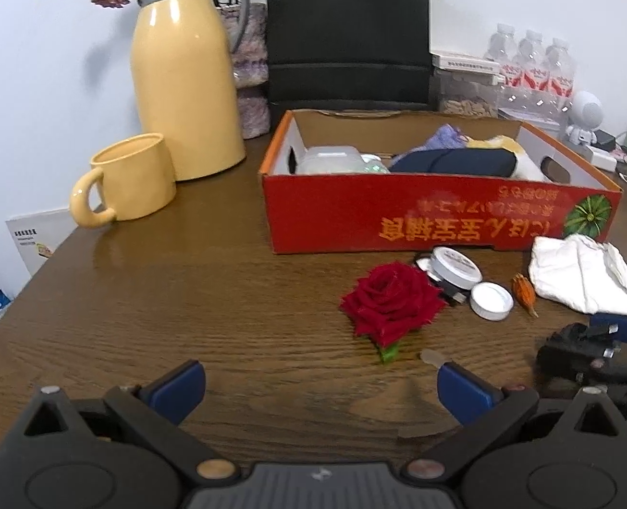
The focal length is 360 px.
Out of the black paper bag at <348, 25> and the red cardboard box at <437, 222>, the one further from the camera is the black paper bag.
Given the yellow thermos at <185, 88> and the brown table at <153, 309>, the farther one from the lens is the yellow thermos.
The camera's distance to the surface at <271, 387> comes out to nineteen centimetres.
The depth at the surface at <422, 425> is sixteen centimetres.
